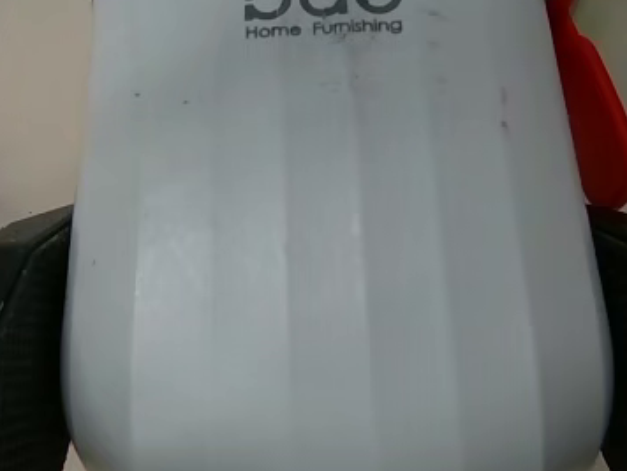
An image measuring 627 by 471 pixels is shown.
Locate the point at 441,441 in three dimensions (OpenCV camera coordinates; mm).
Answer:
(12, 19, 67)

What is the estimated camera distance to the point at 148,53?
8.2 cm

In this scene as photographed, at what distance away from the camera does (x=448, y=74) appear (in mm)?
78

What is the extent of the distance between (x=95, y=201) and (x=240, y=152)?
18mm

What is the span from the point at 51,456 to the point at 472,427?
4.6 centimetres

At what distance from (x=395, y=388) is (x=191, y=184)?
0.030 metres

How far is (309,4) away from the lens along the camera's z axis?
0.081 meters

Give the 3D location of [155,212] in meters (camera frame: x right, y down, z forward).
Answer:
(-0.017, -0.003, 0.074)

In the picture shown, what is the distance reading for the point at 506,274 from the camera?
7.1 centimetres

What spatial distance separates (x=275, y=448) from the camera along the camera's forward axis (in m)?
0.067

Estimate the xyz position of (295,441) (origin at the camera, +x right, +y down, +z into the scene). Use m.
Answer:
(-0.002, 0.020, 0.067)

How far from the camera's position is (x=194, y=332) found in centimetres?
6.9

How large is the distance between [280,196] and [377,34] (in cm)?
2.3

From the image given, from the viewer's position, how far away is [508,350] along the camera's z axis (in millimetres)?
69

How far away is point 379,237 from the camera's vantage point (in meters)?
0.072

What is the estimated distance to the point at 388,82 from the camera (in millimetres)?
77

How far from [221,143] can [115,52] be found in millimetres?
21
